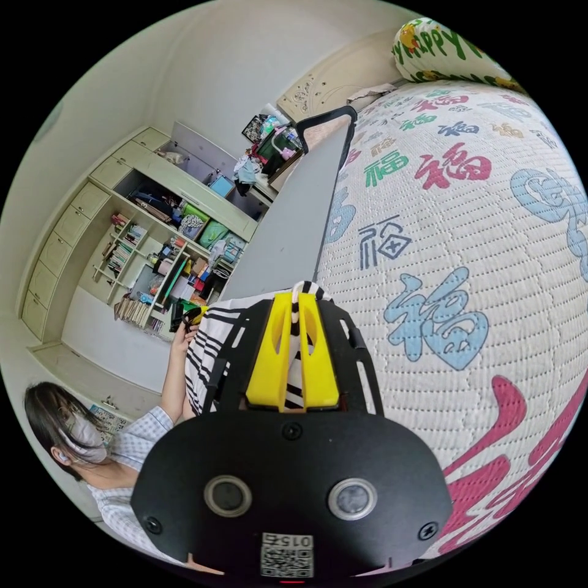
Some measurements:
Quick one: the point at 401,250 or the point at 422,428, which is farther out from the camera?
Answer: The point at 401,250
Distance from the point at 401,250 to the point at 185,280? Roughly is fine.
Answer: 264 cm
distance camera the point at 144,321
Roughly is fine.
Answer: 154 cm
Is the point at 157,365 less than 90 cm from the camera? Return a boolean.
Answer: False
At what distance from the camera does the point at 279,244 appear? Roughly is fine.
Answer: 40 cm
